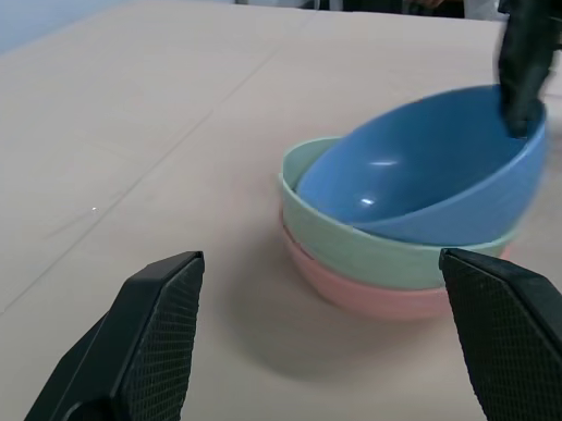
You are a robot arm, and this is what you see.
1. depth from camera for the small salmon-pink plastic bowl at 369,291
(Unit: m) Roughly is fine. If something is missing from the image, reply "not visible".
0.21
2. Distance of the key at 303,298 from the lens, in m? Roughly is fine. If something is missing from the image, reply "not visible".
not visible
